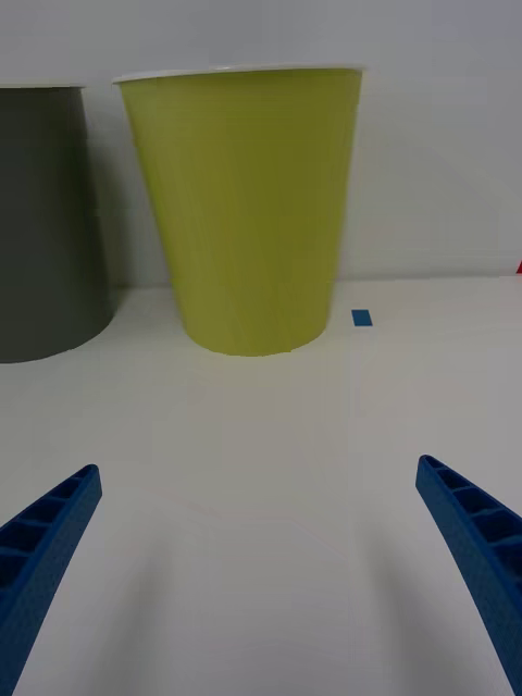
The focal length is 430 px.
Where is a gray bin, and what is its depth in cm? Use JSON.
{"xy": [44, 218], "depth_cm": 36.1}
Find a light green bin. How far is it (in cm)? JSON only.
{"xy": [248, 206], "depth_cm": 32.4}
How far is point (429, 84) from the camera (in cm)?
43.0
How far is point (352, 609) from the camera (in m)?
0.204
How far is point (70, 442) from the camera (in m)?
0.314
